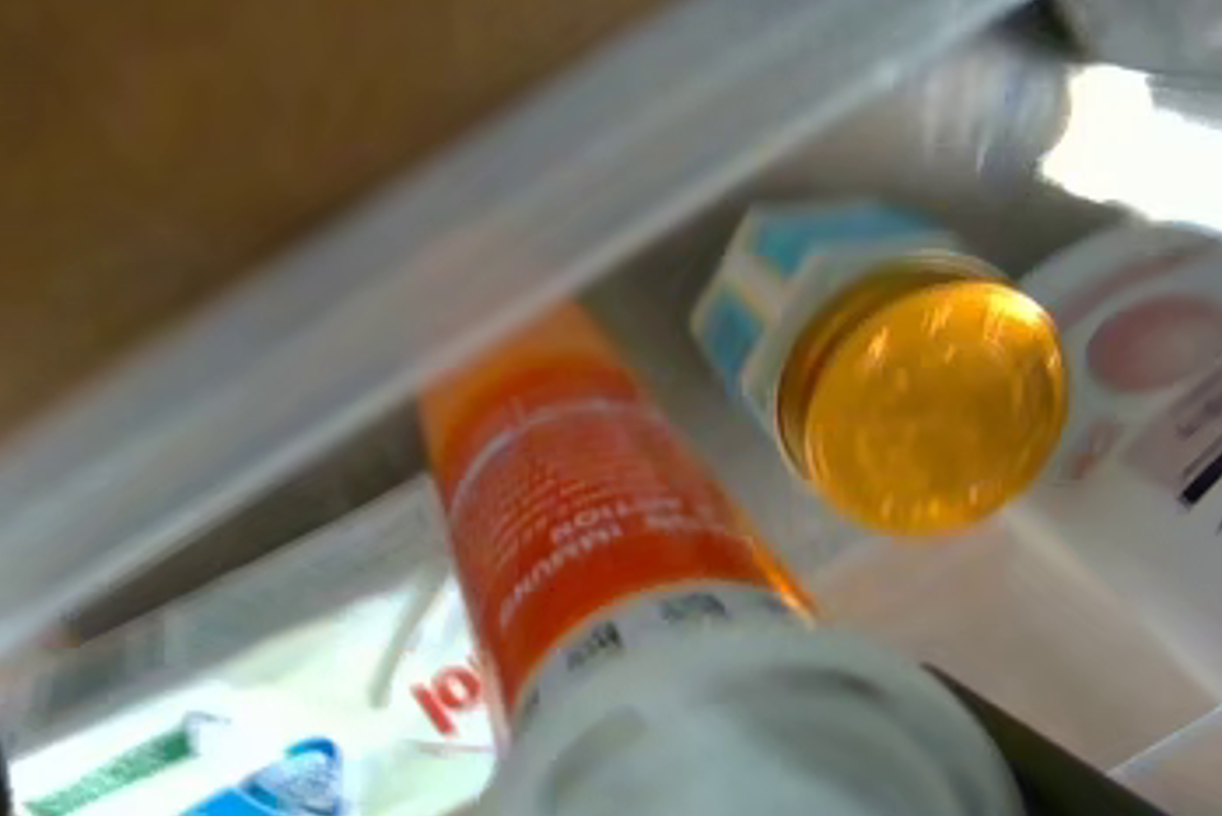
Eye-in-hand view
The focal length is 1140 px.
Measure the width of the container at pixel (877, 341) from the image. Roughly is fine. Roughly 4cm.
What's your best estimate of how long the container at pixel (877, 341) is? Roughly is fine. Roughly 6cm.
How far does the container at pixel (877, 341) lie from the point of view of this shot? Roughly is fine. Roughly 15cm.
